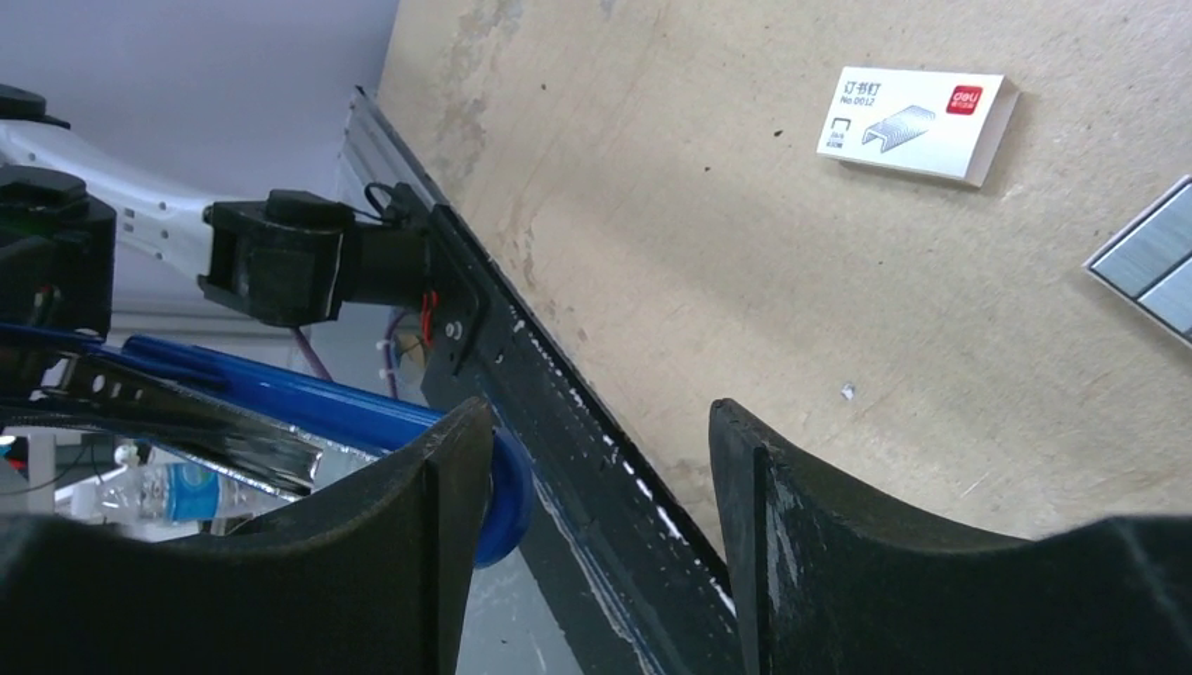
> What's the small white box's width?
Approximately 3.1 centimeters.
> How long is the small white box, measured along its longest visible side?
Approximately 5.4 centimeters.
> The small white box — depth?
Approximately 19.2 centimeters.
